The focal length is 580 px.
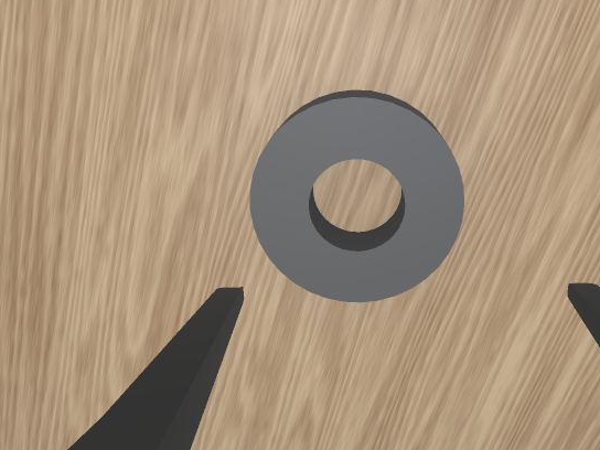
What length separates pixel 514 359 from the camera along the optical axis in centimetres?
22.7

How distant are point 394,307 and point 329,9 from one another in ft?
0.363

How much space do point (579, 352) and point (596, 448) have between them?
0.050 m

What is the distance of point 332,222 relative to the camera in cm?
21.5

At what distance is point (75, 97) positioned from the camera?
21.0 cm

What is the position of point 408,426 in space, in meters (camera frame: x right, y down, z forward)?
(0.046, 0.086, 0.243)

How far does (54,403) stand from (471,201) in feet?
0.627

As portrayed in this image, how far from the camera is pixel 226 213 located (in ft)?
0.717

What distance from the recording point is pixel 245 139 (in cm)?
20.8

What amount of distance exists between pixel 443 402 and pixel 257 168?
0.414 ft

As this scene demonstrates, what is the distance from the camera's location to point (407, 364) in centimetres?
23.3

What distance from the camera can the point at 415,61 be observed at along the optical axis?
19.3 cm

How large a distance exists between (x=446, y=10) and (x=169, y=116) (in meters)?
0.100

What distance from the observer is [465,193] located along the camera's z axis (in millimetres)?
206

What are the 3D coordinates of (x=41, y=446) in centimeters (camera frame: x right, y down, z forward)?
(-11.2, 9.6, 26.4)

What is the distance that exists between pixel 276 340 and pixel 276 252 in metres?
0.050

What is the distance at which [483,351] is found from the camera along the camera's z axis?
0.746 feet

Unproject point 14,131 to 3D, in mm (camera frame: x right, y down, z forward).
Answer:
(-99, -33, 216)
